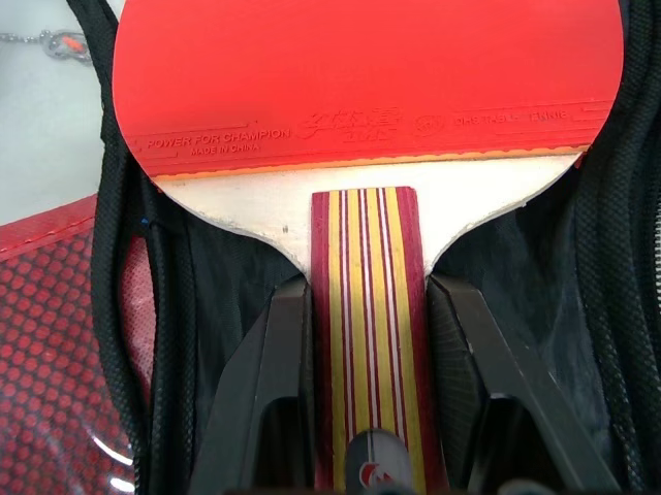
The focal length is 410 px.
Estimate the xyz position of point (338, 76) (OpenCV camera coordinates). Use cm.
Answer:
(0.3, -4.3, 10.3)

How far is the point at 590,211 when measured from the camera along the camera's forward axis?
10.9 centimetres

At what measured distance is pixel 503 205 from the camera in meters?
0.094

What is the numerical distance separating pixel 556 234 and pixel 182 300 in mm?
104

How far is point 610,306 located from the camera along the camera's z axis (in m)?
0.100

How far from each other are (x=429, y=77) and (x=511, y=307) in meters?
0.063

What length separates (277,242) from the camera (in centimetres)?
9.5

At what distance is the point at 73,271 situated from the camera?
11.4cm

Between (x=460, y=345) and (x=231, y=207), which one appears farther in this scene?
(x=231, y=207)

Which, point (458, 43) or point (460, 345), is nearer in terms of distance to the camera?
point (460, 345)

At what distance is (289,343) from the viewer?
0.217 feet

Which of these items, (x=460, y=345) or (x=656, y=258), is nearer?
(x=460, y=345)

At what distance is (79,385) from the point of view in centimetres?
10.5

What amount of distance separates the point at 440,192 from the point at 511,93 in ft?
0.103

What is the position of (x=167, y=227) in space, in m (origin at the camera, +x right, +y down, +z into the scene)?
(-0.046, -0.006, 0.118)

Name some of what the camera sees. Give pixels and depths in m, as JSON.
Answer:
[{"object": "table tennis paddle", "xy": [366, 92], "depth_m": 0.101}]

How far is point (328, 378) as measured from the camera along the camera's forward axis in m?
0.078

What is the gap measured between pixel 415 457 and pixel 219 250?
7.4 cm
